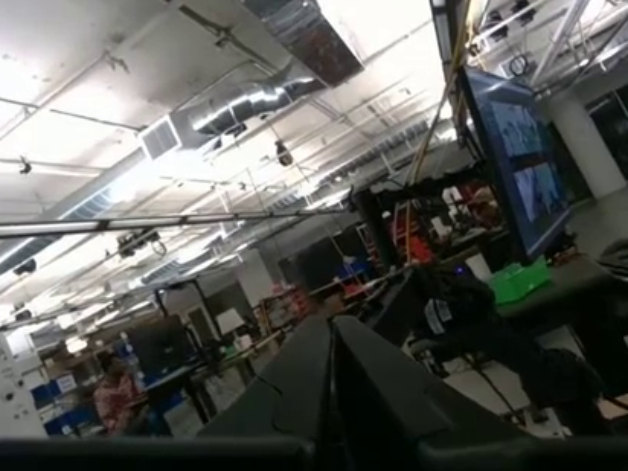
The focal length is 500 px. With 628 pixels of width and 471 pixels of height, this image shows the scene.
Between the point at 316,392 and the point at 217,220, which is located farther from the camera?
the point at 217,220

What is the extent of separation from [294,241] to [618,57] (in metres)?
3.58

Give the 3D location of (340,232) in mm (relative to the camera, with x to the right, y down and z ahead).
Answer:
(249, -27, 4819)

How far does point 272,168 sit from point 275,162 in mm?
67

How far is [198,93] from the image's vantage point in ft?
11.53

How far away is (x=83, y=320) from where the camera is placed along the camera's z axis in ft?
15.55

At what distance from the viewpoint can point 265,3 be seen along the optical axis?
8.124ft

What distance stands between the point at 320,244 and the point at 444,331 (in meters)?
4.30

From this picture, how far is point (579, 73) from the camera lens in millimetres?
4937

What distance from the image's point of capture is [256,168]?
4909 mm

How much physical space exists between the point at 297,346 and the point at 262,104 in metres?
3.59

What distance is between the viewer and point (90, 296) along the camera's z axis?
4733 mm

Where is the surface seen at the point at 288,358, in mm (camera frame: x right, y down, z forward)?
(-4, 20, 81)

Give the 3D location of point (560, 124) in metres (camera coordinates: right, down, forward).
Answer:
(2.361, -1.069, 4.896)

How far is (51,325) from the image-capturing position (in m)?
4.62

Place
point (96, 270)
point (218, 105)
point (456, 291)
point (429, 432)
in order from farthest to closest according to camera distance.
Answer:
point (96, 270) > point (218, 105) > point (456, 291) > point (429, 432)

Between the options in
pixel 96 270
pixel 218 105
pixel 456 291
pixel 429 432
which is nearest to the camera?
pixel 429 432

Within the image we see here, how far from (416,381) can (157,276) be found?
16.688ft

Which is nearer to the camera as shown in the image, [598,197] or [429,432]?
[429,432]

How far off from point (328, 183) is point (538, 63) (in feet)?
7.59

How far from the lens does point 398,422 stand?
63 mm

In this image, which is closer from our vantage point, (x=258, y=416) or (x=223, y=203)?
(x=258, y=416)

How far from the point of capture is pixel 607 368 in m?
1.27
